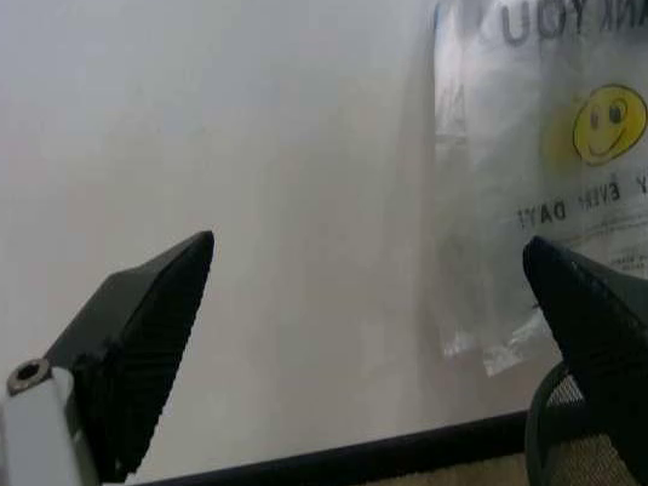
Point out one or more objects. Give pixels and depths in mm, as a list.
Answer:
- baseboard (315,467): 523 mm

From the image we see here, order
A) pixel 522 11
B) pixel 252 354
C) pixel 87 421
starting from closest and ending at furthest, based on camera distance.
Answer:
1. pixel 87 421
2. pixel 522 11
3. pixel 252 354

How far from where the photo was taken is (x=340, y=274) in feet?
1.50

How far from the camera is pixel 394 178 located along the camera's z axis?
43.4 cm

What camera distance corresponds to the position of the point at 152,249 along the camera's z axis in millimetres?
431

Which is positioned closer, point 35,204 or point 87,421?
point 87,421

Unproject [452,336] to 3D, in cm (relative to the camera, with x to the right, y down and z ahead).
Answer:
(13.4, 7.3, 40.6)

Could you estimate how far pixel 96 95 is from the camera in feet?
1.27

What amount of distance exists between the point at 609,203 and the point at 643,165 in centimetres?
4.6

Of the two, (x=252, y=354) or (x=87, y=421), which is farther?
(x=252, y=354)

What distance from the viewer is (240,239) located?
0.44m

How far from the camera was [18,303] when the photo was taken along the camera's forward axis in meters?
0.43

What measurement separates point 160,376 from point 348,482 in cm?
49.8

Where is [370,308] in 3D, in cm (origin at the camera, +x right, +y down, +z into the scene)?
(5.6, 5.9, 47.3)

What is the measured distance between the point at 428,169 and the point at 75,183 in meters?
0.37

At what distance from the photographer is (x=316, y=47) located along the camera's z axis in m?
0.39

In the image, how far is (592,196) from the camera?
0.40 meters

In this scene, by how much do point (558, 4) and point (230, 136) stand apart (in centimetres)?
32.9
